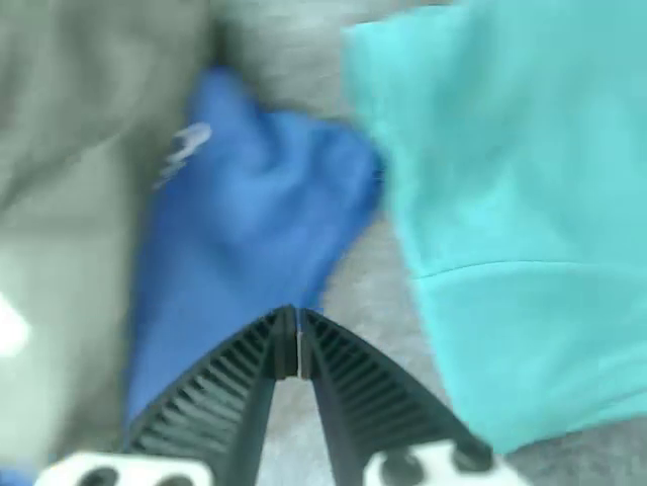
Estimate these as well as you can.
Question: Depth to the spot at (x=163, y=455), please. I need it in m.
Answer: Maybe 0.08m.

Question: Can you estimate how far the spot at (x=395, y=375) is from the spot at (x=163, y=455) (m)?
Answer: I'd say 0.05m.

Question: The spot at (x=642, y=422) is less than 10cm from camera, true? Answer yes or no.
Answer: no

